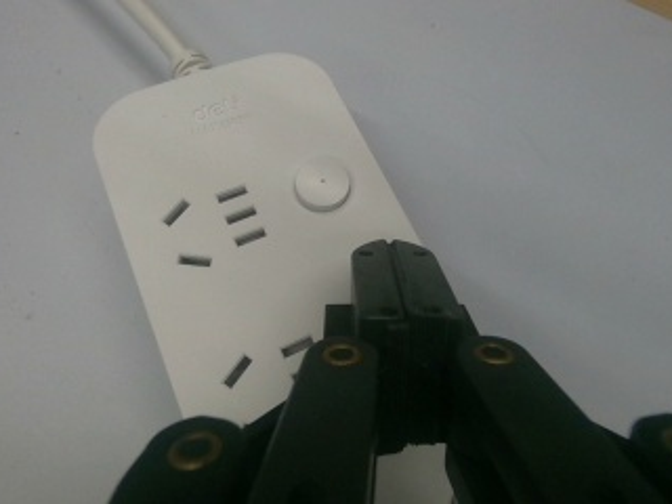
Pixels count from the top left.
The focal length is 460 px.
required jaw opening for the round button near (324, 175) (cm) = 1.4
